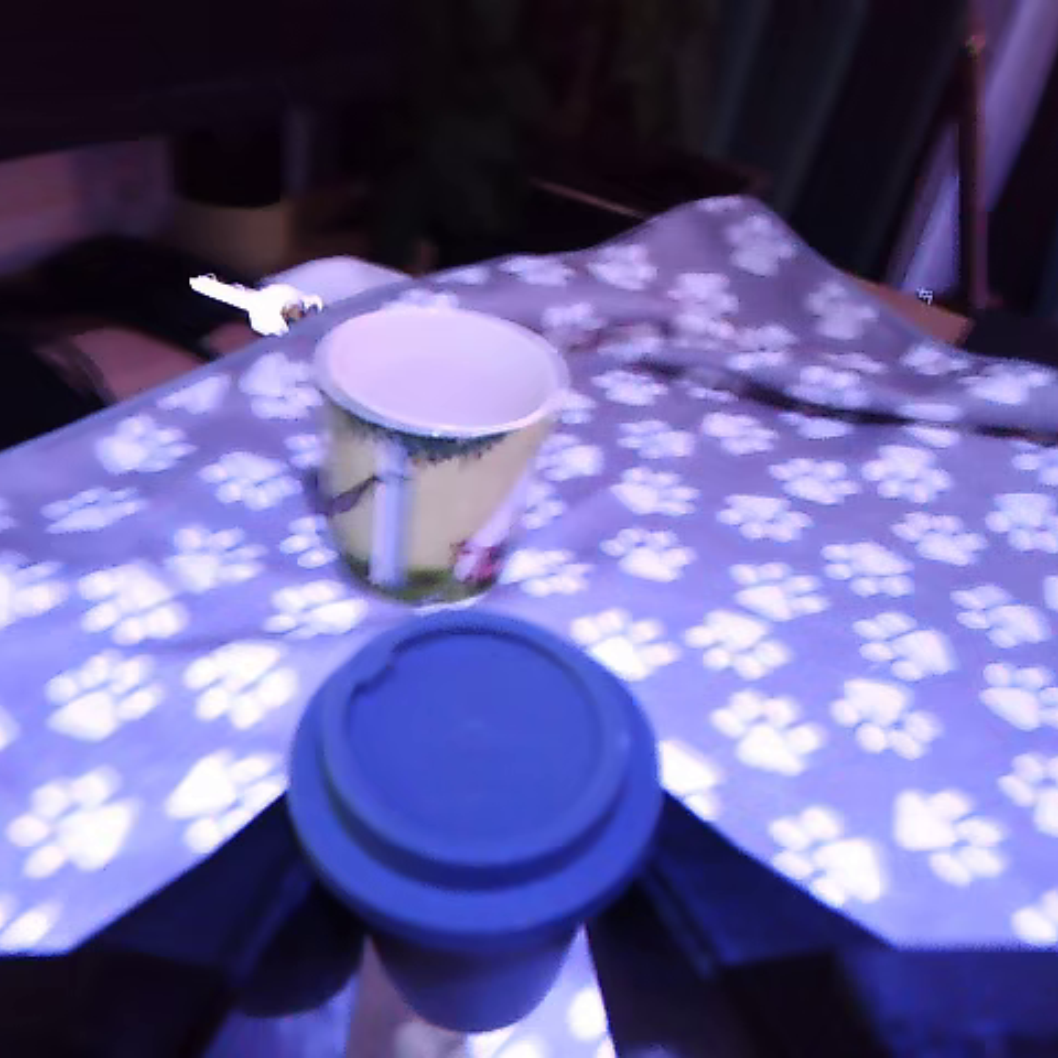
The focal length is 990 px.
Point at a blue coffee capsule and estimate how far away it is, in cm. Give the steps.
Position in the image: (474, 772)
Edge pixels: (371, 926), (572, 647)
Size in pixels = sqrt((572 - 371)^2 + (926 - 647)^2) = 344 px
True size ≈ 3.3 cm
Distance from the camera = focal length * true size / size in pixels = 990 * 3.3 / 344 = 9.5 cm
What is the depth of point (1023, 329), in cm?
51.8
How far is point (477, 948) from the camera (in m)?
0.086
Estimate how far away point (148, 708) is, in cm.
30.7
